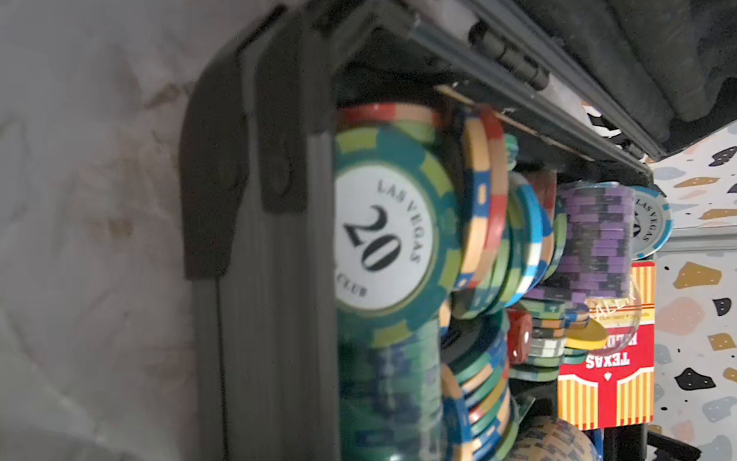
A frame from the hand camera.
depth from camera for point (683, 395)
Close to 65.9 centimetres.
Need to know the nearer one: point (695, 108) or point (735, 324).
Point (695, 108) is closer to the camera.
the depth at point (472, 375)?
11.3 centimetres from the camera.
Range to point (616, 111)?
Depth: 18.4 centimetres.
